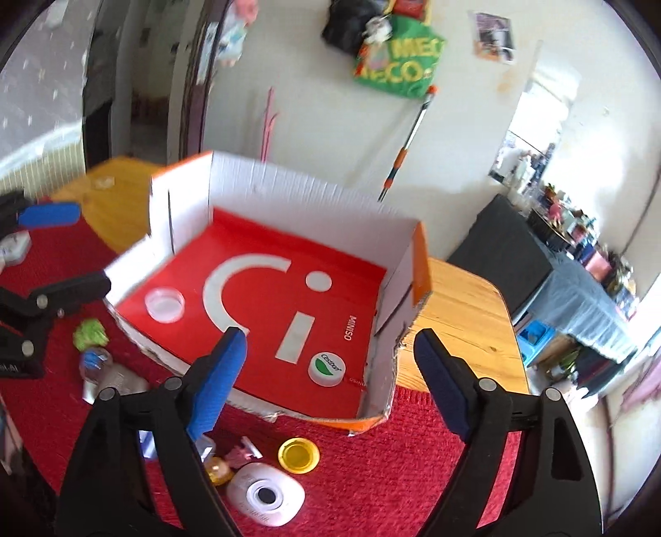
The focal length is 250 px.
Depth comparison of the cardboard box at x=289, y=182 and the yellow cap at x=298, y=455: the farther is the cardboard box.
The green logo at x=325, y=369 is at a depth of 207 millimetres.
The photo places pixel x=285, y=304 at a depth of 278 millimetres.
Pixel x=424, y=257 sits 213 millimetres from the camera.
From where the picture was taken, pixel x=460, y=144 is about 1024 millimetres away.
